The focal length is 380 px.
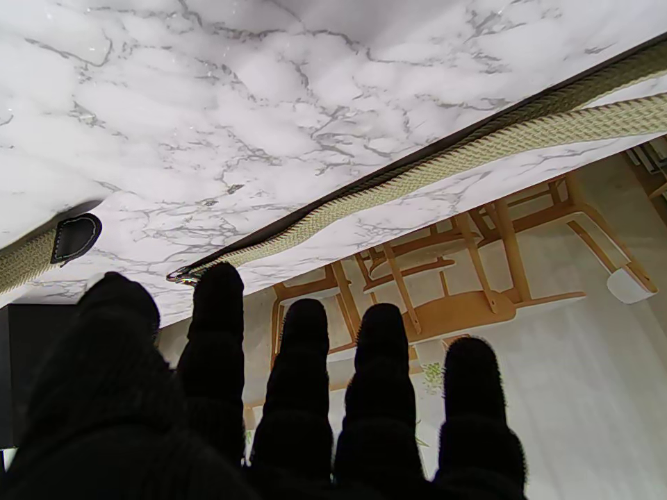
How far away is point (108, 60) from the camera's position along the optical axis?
0.142 metres

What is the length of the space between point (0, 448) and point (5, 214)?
289mm

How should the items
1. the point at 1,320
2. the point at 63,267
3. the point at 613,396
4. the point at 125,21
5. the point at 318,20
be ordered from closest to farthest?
1. the point at 125,21
2. the point at 318,20
3. the point at 63,267
4. the point at 1,320
5. the point at 613,396

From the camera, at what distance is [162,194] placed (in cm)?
24.7

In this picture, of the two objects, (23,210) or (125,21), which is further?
(23,210)

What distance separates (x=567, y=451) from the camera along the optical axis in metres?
0.530

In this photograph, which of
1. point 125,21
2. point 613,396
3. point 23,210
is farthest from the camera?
point 613,396

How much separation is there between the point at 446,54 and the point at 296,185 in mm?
131

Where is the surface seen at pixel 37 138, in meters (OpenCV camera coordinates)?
(-0.140, -0.053, 0.166)

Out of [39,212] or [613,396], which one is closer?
[39,212]

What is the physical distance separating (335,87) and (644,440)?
59.9 cm

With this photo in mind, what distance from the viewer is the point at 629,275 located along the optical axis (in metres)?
0.585

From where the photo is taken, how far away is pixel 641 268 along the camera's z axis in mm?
584

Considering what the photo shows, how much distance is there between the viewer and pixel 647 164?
622mm

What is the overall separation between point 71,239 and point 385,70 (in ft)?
0.742

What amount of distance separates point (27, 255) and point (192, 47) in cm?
21.6

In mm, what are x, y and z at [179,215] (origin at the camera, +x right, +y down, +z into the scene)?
(-119, -26, 282)

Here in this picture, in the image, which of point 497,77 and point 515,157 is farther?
point 515,157

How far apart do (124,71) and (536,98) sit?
243 mm

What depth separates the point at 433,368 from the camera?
2.002 feet

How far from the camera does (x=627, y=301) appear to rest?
0.574m

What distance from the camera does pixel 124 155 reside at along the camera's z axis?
0.645 ft

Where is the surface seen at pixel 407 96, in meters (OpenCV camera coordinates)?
(0.040, -0.085, 0.221)
